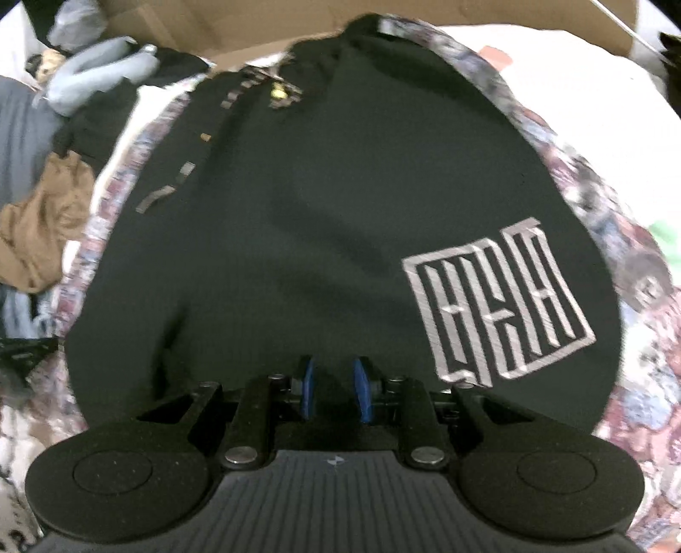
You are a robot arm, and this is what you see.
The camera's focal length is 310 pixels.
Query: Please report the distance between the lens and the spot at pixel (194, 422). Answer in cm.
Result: 6.4cm.
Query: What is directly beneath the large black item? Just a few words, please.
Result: Floral-patterned fabric
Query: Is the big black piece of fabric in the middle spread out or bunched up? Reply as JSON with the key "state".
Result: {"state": "spread out"}
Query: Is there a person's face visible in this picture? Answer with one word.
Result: No
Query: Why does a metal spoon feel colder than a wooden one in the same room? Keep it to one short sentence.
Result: Metal conducts heat away from your hand faster than wood does.
